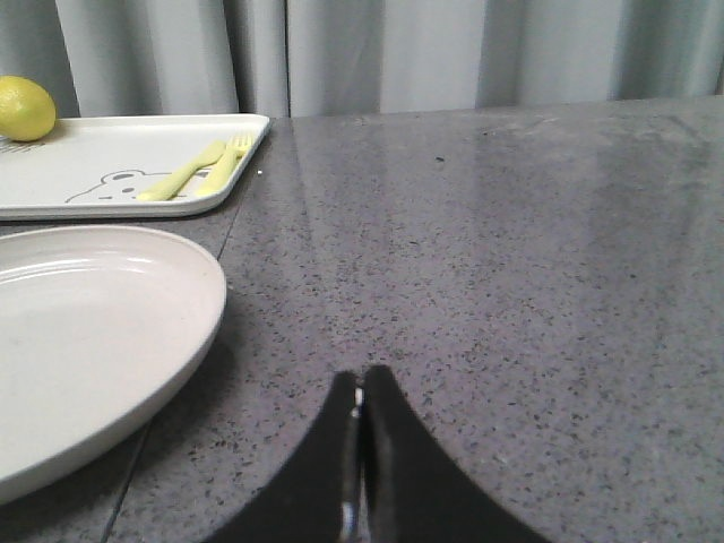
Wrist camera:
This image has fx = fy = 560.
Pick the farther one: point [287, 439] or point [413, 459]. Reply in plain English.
Of point [287, 439] and point [413, 459], the one sitting further away is point [287, 439].

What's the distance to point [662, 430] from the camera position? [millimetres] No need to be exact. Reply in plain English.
The z-distance from the camera to point [662, 430] is 206 millimeters.

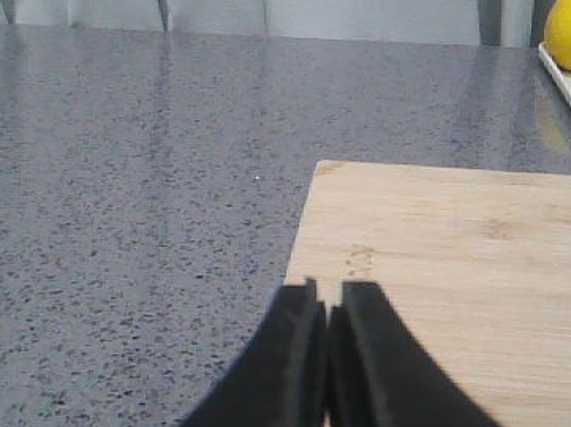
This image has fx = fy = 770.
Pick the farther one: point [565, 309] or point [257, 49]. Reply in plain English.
Of point [565, 309] and point [257, 49], the one sitting further away is point [257, 49].

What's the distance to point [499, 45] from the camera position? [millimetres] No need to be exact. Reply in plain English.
The z-distance from the camera to point [499, 45] is 682 millimeters.

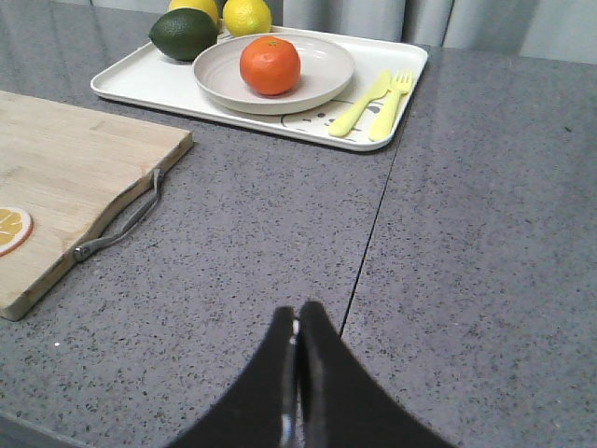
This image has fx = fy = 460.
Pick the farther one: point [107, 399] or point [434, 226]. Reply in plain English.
Of point [107, 399] and point [434, 226], the one sitting further away is point [434, 226].

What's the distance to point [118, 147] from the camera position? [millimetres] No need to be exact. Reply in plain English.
The z-distance from the camera to point [118, 147] is 455 millimeters.

